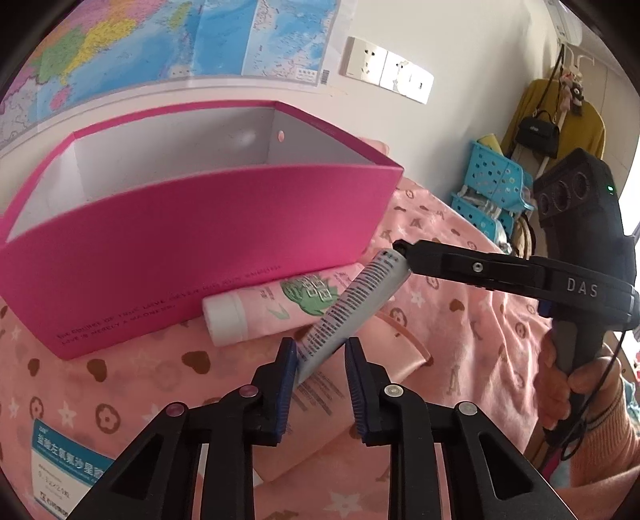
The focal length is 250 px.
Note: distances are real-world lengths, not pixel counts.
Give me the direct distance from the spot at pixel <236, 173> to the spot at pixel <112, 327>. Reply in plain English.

Just about 5.0 in.

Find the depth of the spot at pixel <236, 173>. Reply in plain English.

4.0 in or so.

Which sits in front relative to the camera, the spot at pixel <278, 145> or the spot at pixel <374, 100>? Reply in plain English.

Closer: the spot at pixel <278, 145>

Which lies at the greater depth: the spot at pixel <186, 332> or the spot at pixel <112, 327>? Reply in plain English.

The spot at pixel <186, 332> is the more distant one.

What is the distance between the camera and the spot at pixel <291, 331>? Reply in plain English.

That's 6.8 in.

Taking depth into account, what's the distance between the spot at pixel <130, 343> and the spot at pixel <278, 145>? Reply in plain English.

About 12.0 in apart.

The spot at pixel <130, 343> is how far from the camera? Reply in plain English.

That's 5.2 in.

